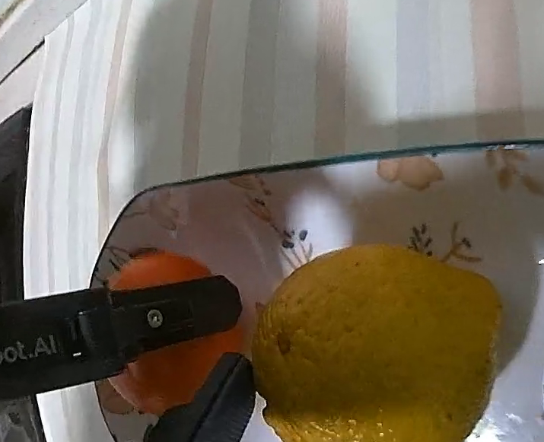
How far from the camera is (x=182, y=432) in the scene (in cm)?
8.5

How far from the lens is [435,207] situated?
13.0 cm

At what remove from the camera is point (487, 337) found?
103 mm

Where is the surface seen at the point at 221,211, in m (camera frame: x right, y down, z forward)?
(-0.019, -0.004, 0.179)

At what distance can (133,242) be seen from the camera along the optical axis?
21.5cm

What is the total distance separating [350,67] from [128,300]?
0.113m

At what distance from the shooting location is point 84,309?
101mm

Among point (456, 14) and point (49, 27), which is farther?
point (49, 27)

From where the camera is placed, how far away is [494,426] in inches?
4.87

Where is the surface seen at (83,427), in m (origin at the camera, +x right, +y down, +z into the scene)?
(-0.147, 0.145, 0.303)

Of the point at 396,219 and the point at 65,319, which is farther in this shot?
the point at 396,219

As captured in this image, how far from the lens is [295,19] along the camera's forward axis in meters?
0.187

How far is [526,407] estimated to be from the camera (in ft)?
0.386

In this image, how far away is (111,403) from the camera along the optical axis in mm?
224

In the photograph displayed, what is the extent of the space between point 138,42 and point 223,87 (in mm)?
91

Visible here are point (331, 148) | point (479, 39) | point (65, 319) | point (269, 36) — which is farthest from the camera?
point (269, 36)

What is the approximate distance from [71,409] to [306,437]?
0.907 ft

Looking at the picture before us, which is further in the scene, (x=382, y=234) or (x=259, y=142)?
(x=259, y=142)

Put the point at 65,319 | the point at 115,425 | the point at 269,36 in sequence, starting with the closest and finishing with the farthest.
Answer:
the point at 65,319, the point at 269,36, the point at 115,425

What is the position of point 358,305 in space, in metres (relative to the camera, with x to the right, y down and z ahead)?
(0.019, 0.019, 0.104)

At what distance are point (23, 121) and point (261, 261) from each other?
1.028ft

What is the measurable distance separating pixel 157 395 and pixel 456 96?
14.6cm
